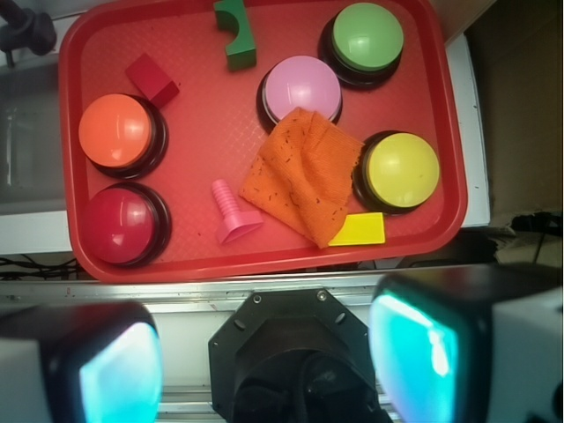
depth of the point at (529, 16): 23.3 cm.
far object the point at (55, 59) vs the point at (529, 55): The point at (55, 59).
the point at (448, 206) distance from viewpoint: 29.5 cm.
